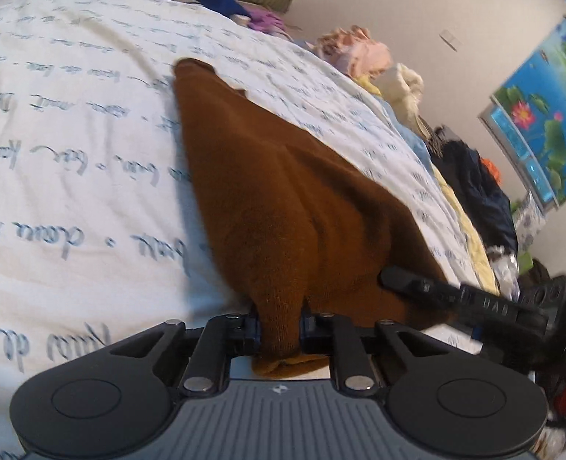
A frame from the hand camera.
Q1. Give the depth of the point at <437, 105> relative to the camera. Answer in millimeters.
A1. 1684 mm

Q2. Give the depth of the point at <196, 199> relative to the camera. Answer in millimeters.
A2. 179 mm

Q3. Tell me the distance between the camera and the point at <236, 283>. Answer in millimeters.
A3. 146 mm

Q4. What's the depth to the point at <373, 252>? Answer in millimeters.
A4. 211 mm

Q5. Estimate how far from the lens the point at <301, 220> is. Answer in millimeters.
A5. 168 mm

